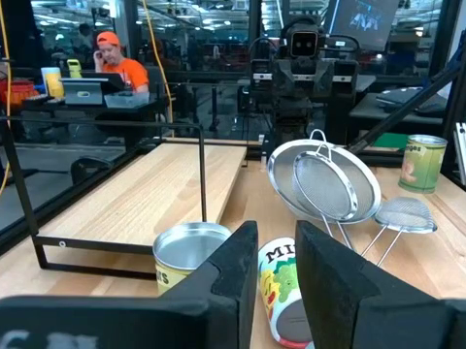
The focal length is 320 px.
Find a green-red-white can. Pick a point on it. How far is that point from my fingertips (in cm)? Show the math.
Where the fingertips would meet: pixel (274, 232), depth ≈ 11.0 cm
Green-red-white can: pixel (424, 150), depth ≈ 57.0 cm
Forward = object depth - fingertip depth = 57.0 - 11.0 = 46.0 cm
Right of the fingertips ≈ 31.7 cm
Down from the fingertips ≈ -6.9 cm
Distance = sqrt(forward^2 + right^2 + down^2) = sqrt(46.0^2 + 31.7^2 + (-6.9)^2) = 56.3 cm
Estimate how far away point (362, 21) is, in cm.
104.9
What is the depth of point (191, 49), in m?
3.29
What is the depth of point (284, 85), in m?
0.53
